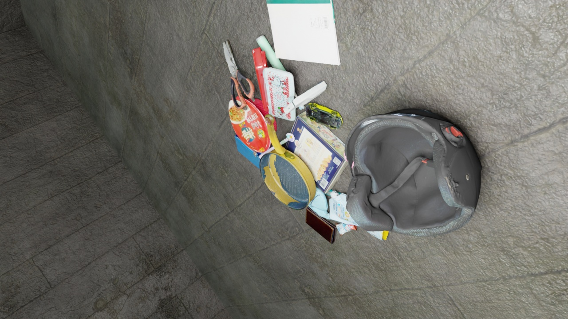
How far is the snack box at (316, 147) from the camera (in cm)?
114.4
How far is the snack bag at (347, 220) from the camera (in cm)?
115.0
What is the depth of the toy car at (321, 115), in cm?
104.9
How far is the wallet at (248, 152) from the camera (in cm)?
142.2
